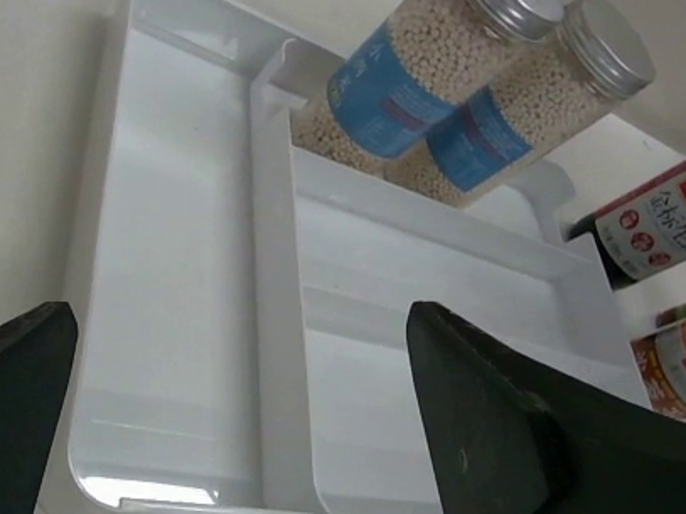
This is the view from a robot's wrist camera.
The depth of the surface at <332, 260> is 14 in.
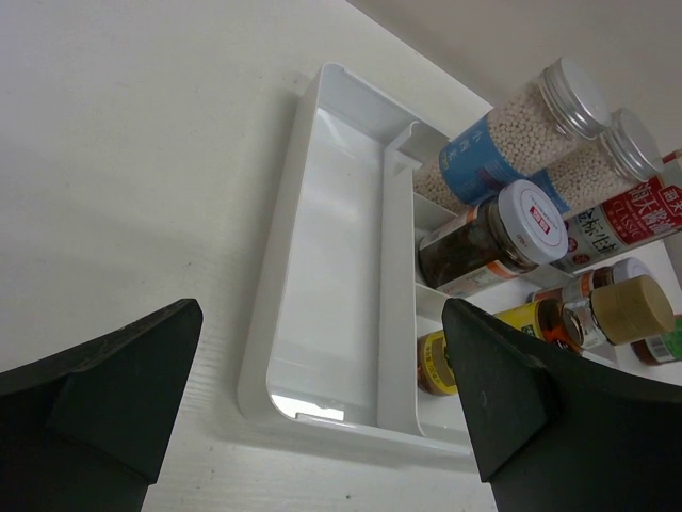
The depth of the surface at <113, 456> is 4 in.
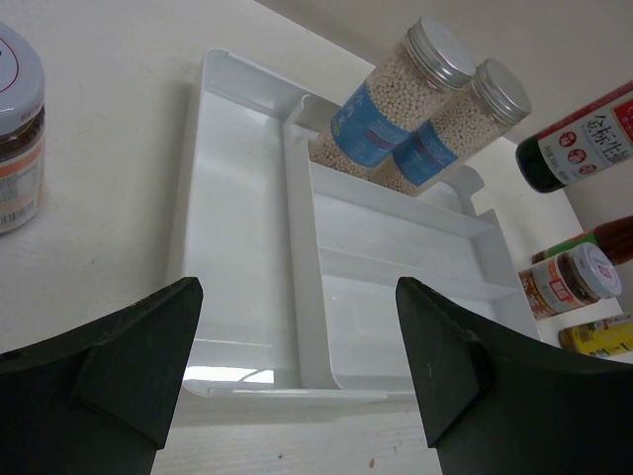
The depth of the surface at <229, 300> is 10 in.
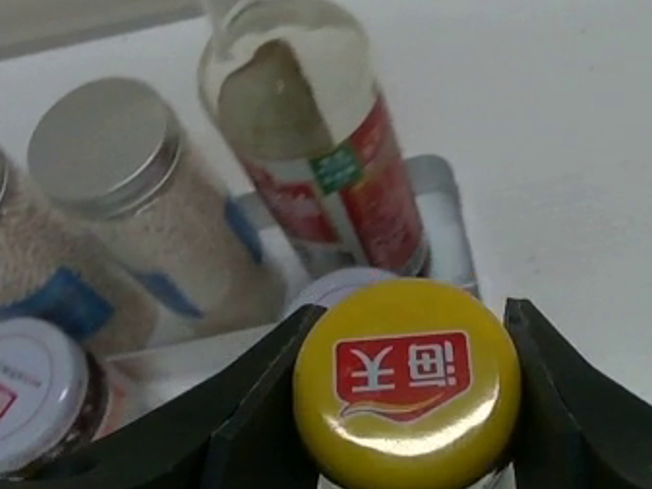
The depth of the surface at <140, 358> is 16 in.
